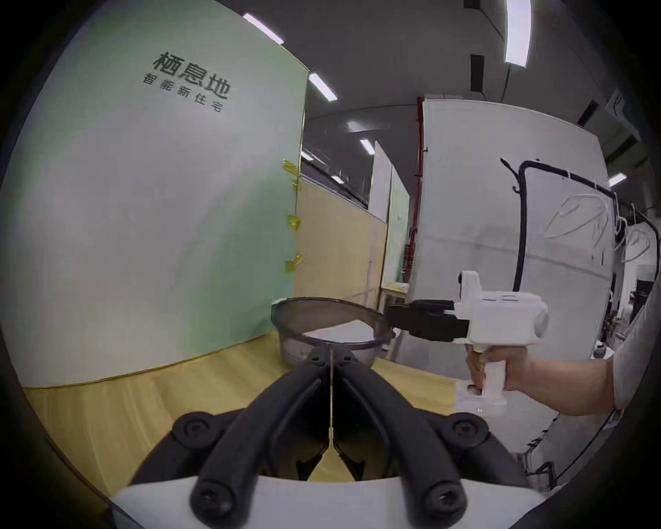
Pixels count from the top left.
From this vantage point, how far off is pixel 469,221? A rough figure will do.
73 centimetres.
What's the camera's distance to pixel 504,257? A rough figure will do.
68 centimetres.
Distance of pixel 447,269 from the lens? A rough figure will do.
77 centimetres.
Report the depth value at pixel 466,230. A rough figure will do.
74 centimetres.
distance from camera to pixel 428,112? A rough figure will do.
74 centimetres.
